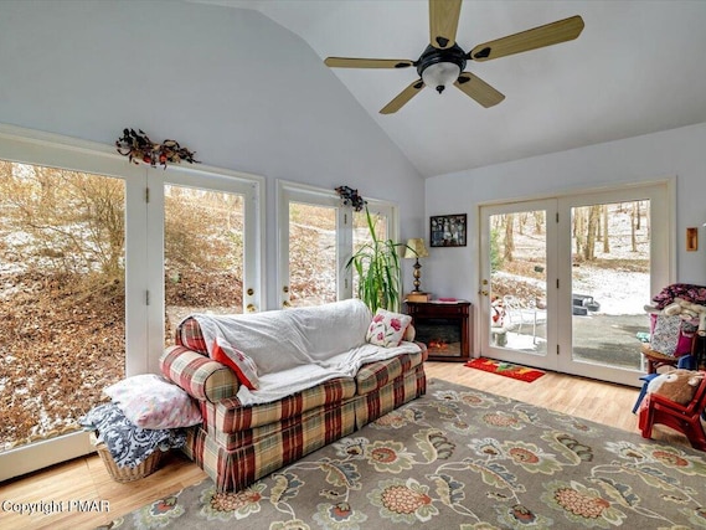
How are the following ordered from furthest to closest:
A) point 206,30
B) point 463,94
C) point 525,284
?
point 525,284 → point 463,94 → point 206,30

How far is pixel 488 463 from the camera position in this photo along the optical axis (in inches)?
82.0

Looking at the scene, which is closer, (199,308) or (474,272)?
(199,308)

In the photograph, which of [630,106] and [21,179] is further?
[630,106]

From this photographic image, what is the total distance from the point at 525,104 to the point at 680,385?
260cm

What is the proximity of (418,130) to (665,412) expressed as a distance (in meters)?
3.35

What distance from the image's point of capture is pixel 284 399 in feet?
6.56

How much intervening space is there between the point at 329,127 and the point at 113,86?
1.92 meters

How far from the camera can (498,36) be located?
2.72 metres

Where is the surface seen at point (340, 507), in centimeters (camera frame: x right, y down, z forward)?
(-6, 121, 171)

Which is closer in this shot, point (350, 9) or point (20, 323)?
point (20, 323)

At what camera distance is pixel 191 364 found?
203 cm

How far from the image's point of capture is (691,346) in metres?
2.69

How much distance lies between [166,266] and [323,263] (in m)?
1.53

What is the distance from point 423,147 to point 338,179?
1.30m

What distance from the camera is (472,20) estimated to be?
263cm

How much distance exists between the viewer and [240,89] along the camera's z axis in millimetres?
2881

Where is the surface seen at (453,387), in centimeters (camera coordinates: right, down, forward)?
(98, 120, 334)

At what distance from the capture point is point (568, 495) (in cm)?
180

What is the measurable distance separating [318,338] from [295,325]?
0.23 metres

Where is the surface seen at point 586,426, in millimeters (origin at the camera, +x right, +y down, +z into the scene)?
(1734, 1200, 2562)

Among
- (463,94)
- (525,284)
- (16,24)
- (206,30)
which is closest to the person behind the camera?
(16,24)

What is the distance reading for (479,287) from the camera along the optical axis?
14.4 feet
